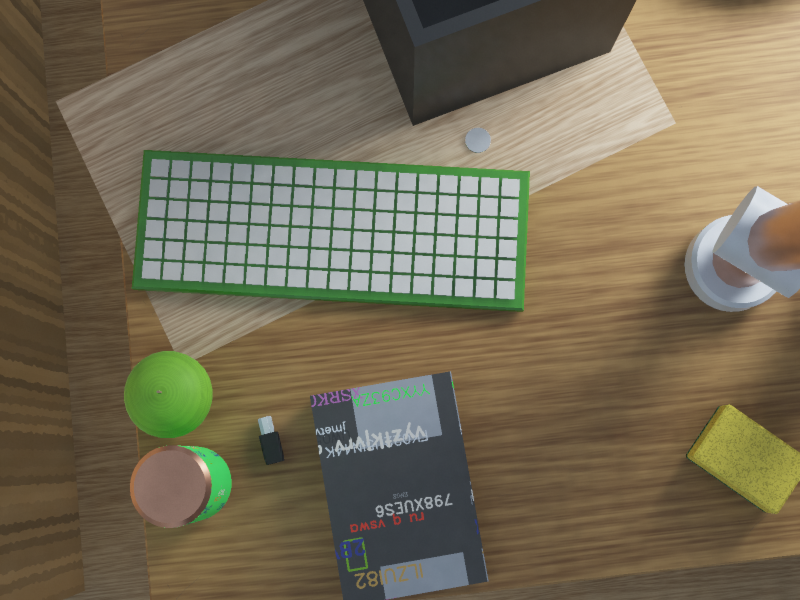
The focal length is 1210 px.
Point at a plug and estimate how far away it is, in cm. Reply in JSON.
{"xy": [270, 441], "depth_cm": 108.6}
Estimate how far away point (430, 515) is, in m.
1.056
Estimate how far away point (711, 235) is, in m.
1.086
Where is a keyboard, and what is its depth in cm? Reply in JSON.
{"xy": [332, 230], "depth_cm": 110.9}
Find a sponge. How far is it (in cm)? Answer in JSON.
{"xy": [747, 459], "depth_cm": 106.1}
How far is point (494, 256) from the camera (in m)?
1.103
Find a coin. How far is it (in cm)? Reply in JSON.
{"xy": [477, 140], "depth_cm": 113.2}
